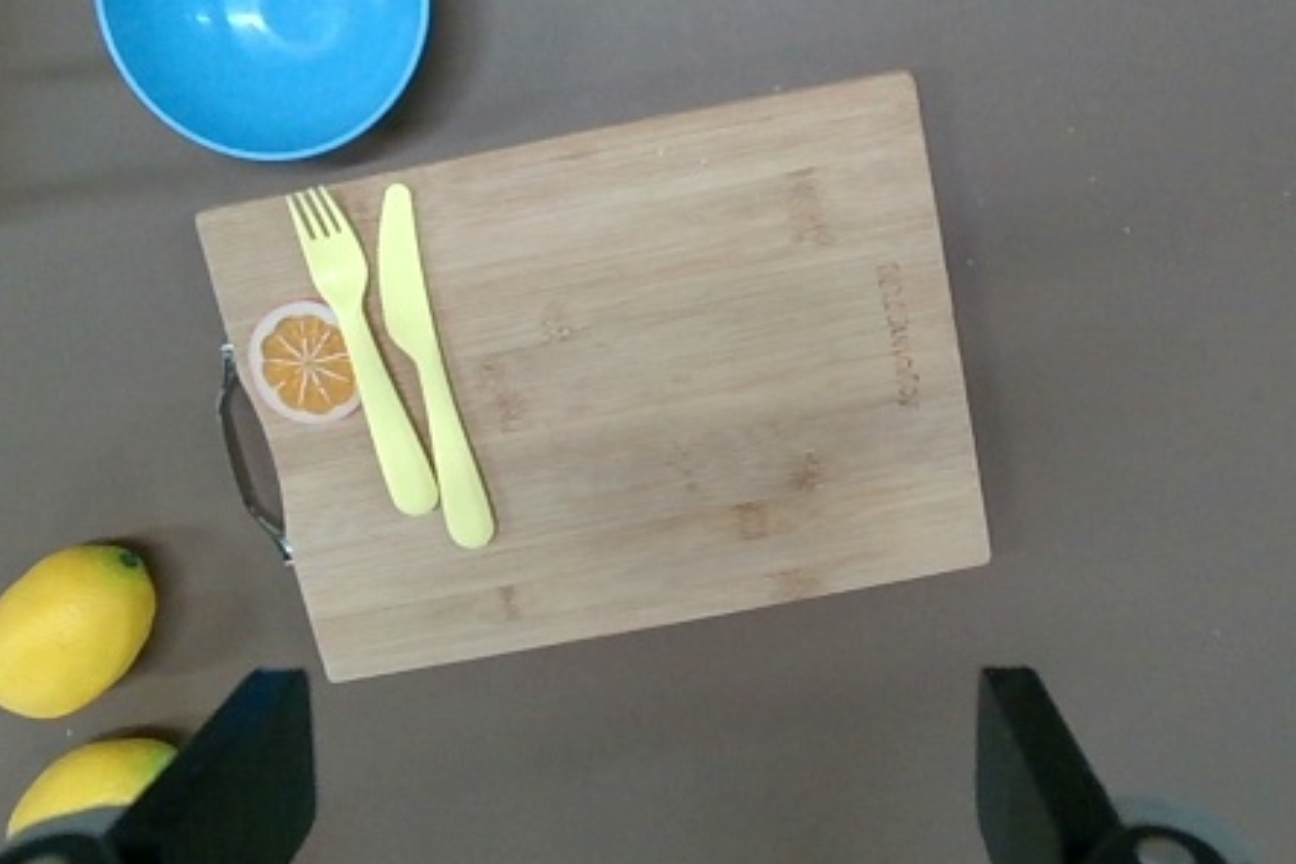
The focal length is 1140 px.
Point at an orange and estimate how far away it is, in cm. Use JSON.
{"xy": [296, 348], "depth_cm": 51.6}
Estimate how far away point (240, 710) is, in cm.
13.6
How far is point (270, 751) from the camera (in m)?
0.136
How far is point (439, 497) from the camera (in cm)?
53.1
